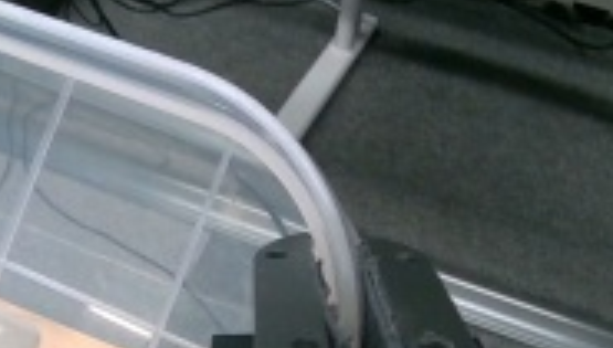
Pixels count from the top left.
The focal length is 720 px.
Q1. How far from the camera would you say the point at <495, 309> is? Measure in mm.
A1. 1176

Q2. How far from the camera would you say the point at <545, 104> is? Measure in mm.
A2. 1577

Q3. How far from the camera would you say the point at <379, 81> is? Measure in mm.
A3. 1565

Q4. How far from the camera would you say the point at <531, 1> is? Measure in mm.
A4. 1836

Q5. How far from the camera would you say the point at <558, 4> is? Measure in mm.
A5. 1840

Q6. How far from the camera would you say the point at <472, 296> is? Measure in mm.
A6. 1188

